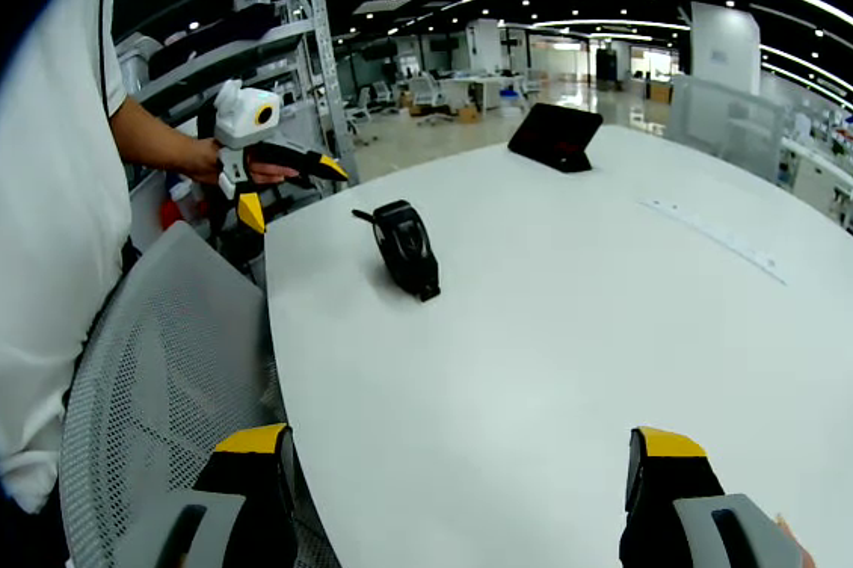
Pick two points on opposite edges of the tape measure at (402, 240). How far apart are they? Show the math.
True size ≈ 11.0 cm
Edges: (382, 207), (435, 295)
Size in pixels = √((435 - 382)² + (295 - 207)²) = 103 px
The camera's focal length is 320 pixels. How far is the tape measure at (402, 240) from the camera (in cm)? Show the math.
Distance from the camera = focal length · true size / size in pixels = 320 · 11.0 / 103 = 34.2 cm
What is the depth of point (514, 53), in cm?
486.7
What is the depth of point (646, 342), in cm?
25.4
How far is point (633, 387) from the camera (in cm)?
22.1
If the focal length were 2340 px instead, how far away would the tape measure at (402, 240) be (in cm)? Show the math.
Distance from the camera = focal length · true size / size in pixels = 2340 · 11.0 / 103 = 249.9 cm
